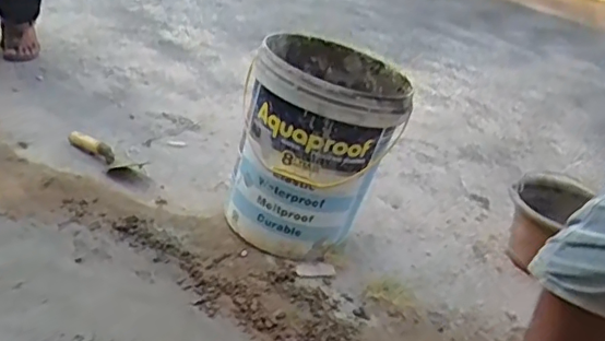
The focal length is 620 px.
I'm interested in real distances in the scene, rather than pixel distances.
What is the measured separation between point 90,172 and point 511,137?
1.452m

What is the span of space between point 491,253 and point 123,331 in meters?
0.876

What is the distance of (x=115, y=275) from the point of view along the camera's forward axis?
1103mm

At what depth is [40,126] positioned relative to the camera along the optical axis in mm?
1500

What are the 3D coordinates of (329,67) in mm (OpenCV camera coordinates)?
(58, -223, 1339)

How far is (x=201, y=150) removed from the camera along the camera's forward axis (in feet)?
5.231

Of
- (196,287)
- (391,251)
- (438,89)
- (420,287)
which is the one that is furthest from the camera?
(438,89)

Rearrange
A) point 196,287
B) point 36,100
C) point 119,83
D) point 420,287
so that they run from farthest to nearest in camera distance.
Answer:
point 119,83 > point 36,100 > point 420,287 > point 196,287

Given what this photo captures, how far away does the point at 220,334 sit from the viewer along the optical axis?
1.031 meters

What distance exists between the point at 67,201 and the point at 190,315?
39.5 centimetres

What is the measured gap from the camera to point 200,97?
6.400 ft

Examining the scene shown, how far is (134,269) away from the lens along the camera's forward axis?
44.51 inches

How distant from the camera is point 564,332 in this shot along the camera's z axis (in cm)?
72.8

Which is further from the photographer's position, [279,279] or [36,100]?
[36,100]

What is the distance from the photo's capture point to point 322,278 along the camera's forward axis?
1.211 meters

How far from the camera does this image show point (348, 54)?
132.8 cm

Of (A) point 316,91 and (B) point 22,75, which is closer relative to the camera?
(A) point 316,91

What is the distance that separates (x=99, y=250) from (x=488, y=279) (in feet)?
2.701

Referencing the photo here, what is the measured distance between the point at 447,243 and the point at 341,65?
492 millimetres

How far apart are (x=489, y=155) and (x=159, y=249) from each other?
3.949 feet

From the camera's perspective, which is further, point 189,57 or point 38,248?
point 189,57

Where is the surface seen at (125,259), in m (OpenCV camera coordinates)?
(-0.328, 0.164, 1.147)

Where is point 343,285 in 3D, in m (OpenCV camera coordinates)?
(0.080, 0.225, 1.214)
